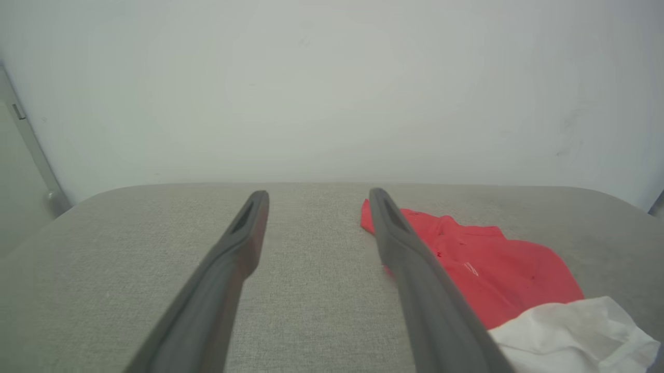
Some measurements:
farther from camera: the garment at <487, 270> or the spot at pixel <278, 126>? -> Of the two, the garment at <487, 270> and the spot at pixel <278, 126>, the farther is the spot at pixel <278, 126>.
